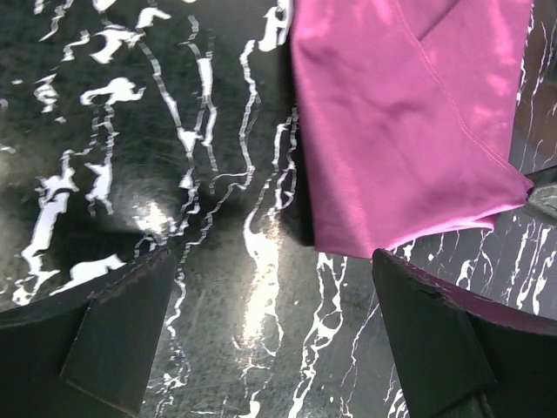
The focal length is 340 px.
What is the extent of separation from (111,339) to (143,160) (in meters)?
0.084

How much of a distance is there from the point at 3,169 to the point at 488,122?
0.309 m

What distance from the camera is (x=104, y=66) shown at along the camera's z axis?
0.137m

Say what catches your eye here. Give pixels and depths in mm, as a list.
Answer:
- napkin (408, 122): 218 mm

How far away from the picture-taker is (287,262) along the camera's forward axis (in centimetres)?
19.9

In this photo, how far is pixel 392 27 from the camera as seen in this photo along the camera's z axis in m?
0.207

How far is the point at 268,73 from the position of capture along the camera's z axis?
17.6 centimetres

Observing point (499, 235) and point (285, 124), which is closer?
point (285, 124)

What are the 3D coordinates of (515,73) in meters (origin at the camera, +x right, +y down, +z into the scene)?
(0.188, -0.110, 0.267)

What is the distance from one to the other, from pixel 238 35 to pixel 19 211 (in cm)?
12.3

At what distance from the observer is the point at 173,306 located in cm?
16.7

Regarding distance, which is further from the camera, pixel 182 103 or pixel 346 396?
pixel 346 396

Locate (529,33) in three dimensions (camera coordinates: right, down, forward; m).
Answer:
(0.227, -0.162, 0.305)

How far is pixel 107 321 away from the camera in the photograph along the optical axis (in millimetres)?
87

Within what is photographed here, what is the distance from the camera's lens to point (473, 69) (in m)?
0.256

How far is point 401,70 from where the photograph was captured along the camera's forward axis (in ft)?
0.707

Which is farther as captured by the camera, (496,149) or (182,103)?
(496,149)

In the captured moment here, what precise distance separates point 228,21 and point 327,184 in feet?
0.310
